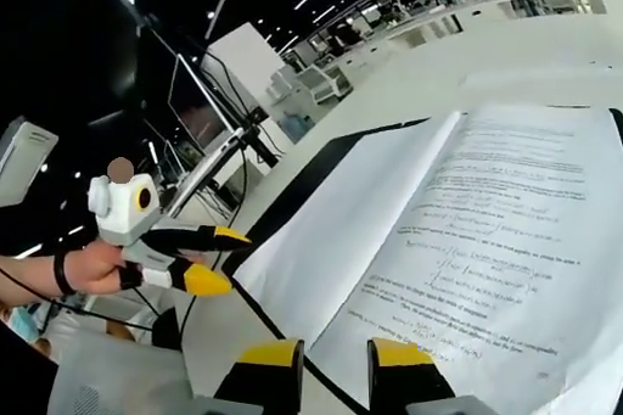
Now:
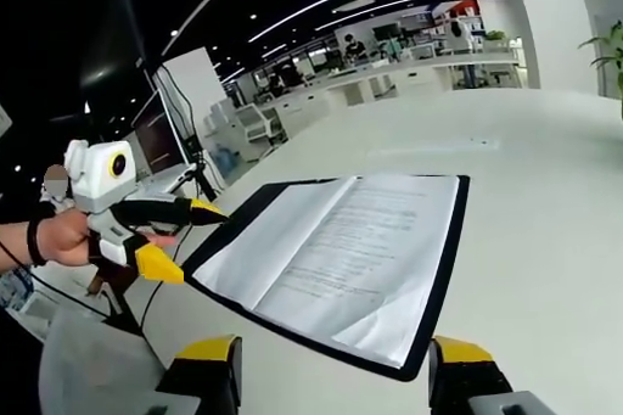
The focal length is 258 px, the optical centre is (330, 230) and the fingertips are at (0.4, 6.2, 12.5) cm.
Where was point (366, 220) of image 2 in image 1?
[502, 181]
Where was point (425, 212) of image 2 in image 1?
[592, 164]
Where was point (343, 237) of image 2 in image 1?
[470, 215]
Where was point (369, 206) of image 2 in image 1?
[497, 154]
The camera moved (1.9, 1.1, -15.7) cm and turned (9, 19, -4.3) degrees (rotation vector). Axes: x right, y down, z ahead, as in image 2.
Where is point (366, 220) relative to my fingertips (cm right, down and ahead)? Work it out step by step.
In image 1: (502, 181)
Lens distortion: too large to triangulate
Depth by eye ≈ 34.7 cm
Right of the camera ≈ 5.0 cm
Down from the camera ≈ -1.3 cm
Offset = (right, down, depth) - fingertips = (5.0, -1.3, 34.7) - (0.4, 6.2, 12.5) = (4.6, -7.5, 22.2) cm
Would the fingertips close on that exact spot? no
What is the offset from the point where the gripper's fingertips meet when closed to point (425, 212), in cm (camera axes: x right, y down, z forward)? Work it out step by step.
In image 1: (592, 164)
Lens distortion: too large to triangulate
Depth by eye ≈ 32.3 cm
Right of the camera ≈ 12.6 cm
Down from the camera ≈ -2.4 cm
Offset = (right, down, depth) - fingertips = (12.6, -2.4, 32.3) - (0.4, 6.2, 12.5) = (12.2, -8.6, 19.8) cm
Would the fingertips close on that exact spot? no
